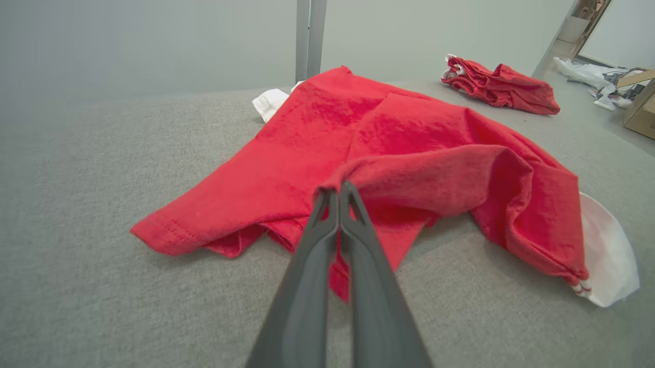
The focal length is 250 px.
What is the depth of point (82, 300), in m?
0.134
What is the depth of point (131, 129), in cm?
25.6
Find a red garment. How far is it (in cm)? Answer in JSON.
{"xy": [503, 87], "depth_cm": 39.4}
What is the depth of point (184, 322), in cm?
13.4
